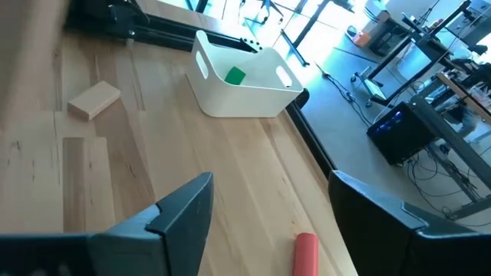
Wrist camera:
- With two side-by-side cameras at this spot, which would have the bigger pixel offset between views: the green block at 235,76 or the red cylinder at 305,261?
- the red cylinder
- In a depth image where larger numbers mean farther from the camera, which would have the larger value, the green block at 235,76 or the red cylinder at 305,261?
- the green block
